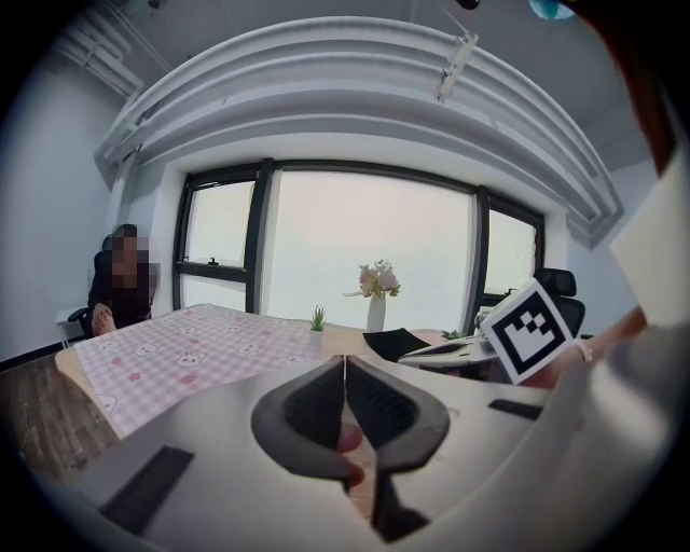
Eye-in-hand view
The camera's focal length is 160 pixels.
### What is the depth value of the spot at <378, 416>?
7.1 centimeters.

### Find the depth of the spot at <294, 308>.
119.1 centimeters.

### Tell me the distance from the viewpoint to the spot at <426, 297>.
114.5 centimeters.

